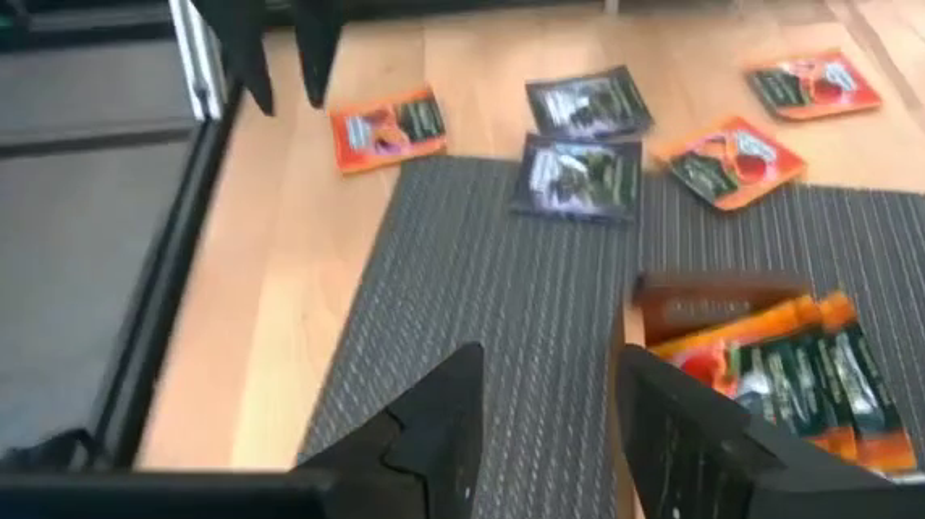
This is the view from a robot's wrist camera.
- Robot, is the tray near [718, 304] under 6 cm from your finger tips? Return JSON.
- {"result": false}
